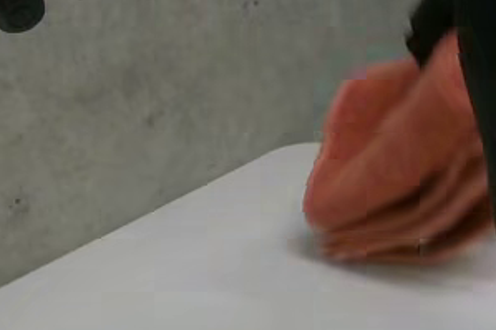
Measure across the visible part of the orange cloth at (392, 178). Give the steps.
True size: about 16.5 cm
Edges: (367, 71), (413, 263)
Apparent size = sqrt((413 - 367)^2 + (263 - 71)^2) = 197 px
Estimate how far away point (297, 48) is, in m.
0.983
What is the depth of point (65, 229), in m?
0.730
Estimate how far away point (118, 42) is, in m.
0.758
